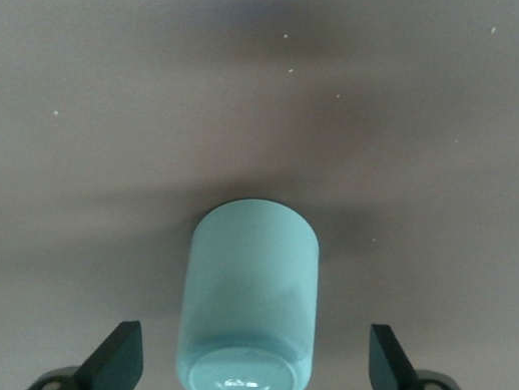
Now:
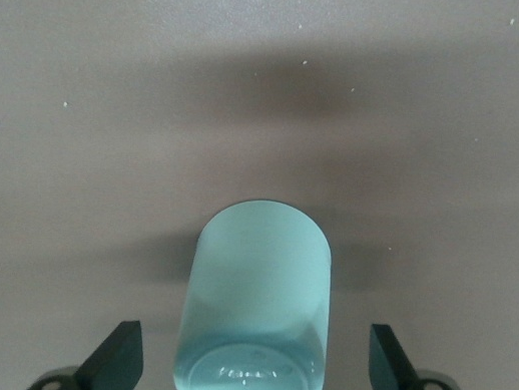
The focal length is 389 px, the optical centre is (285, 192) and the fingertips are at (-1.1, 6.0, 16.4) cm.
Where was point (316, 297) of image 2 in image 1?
[304, 296]
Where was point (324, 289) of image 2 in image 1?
[311, 286]
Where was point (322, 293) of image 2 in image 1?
[309, 291]
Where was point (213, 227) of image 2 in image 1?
[206, 228]
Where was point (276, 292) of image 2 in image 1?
[266, 295]
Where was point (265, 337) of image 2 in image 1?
[257, 340]
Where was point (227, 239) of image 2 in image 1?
[220, 242]
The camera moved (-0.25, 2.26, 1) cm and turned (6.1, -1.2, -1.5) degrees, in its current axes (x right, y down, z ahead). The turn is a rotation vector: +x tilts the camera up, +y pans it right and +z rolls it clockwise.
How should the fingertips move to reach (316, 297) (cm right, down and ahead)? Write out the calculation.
Same point in image 1: (304, 296)
Lens distortion: small
With the camera's turn undone = (304, 296) rotated by (-6.1, 1.2, 1.5) degrees = (310, 343)
Shift in y = 343 - 297 = 46 px
Pixels from centre = 343 - 192 = 151 px
Depth = (focal length * move down - pixels from centre * move ahead) / shift = (389 * 2.26 - 151 * 1) / 46 = (879.14 - 151) / 46 = 728.14 / 46 = 15.8 cm
Right of the camera = (x - centre x) * depth / focal length = (316 - 285) * 15.8 / 389 = 1.3 cm
Down from the camera = (y - centre y) * depth / focal length = (297 - 192) * 15.8 / 389 = 4.3 cm
Offset = (right, down, depth) - fingertips = (1.3, 4.3, 15.8) - (-1.1, 6.0, 16.4) = (2.4, -1.7, -0.6) cm
Is that point where the fingertips would close? maybe
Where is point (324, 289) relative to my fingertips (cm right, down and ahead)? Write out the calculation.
Same point in image 1: (311, 286)
Lens distortion: small
With the camera's turn undone = (311, 286) rotated by (-6.1, 1.2, 1.5) degrees = (317, 332)
Shift in y = 332 - 289 = 43 px
Pixels from centre = 332 - 192 = 140 px
Depth = (focal length * move down - pixels from centre * move ahead) / shift = (389 * 2.26 - 140 * 1) / 43 = (879.14 - 140) / 43 = 739.14 / 43 = 17.2 cm
Right of the camera = (x - centre x) * depth / focal length = (324 - 285) * 17.2 / 389 = 1.7 cm
Down from the camera = (y - centre y) * depth / focal length = (289 - 192) * 17.2 / 389 = 4.3 cm
Offset = (right, down, depth) - fingertips = (1.7, 4.3, 17.2) - (-1.1, 6.0, 16.4) = (2.8, -1.7, 0.8) cm
Is that point where the fingertips would close? maybe
